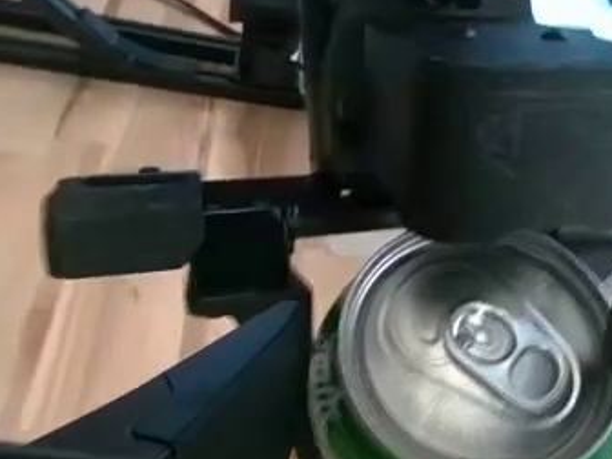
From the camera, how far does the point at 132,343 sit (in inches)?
17.80

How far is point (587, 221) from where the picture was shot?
0.09 meters

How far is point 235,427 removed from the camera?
75 mm

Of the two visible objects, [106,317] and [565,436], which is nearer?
[565,436]

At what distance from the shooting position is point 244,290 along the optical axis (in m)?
0.14

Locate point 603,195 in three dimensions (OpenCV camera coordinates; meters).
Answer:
(0.049, -0.006, 0.091)

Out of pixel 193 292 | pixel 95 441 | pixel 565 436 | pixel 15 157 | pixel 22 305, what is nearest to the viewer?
pixel 95 441

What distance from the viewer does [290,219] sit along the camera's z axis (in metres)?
0.15

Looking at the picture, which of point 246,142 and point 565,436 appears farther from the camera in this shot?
point 246,142

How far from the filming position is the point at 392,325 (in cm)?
10.5

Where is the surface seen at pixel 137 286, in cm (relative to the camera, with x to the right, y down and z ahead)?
(-12.4, 4.3, 47.9)

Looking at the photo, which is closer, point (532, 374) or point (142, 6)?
point (532, 374)

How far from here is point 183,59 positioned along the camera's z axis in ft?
2.02

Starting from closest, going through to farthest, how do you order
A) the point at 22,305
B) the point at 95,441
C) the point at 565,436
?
the point at 95,441, the point at 565,436, the point at 22,305

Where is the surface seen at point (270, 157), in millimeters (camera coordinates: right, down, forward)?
(-31, -69, 582)

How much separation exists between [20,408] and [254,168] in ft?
0.87

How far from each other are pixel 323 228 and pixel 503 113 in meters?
0.07

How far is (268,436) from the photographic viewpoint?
0.09 meters

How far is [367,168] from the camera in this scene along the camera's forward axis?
0.14 m

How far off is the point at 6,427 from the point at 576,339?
0.40m

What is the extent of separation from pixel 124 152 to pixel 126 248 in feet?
1.46

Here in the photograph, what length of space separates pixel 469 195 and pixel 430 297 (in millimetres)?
24

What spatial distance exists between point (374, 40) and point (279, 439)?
7.8 cm
